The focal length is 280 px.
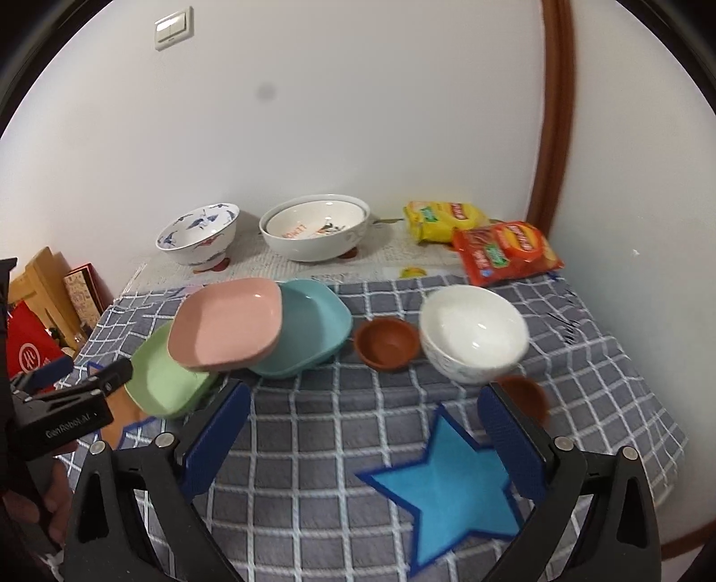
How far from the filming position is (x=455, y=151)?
0.504 metres

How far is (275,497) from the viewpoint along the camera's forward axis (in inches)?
7.70

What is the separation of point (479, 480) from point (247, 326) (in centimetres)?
30.1

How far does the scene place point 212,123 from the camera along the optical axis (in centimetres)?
40.2

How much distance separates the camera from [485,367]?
0.231 m

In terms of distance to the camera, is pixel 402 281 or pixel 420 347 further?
pixel 402 281

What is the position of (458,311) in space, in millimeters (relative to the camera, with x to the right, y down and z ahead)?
(114, 8, 319)

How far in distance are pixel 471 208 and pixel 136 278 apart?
737mm

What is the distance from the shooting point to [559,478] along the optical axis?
0.048 metres

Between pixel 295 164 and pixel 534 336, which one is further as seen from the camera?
pixel 295 164

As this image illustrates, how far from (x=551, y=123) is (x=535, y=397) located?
59.0 centimetres

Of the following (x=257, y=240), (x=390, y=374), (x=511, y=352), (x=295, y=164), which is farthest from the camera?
(x=257, y=240)

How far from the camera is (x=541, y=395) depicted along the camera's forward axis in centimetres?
23.4

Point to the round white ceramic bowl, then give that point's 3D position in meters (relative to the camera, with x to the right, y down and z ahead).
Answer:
(475, 338), at (0.132, 0.040, 0.309)

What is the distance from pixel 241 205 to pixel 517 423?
0.610 metres

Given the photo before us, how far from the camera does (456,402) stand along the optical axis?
0.266m

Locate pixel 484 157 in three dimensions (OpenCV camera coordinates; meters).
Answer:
(0.269, -0.329, 0.512)

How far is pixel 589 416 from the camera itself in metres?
0.225
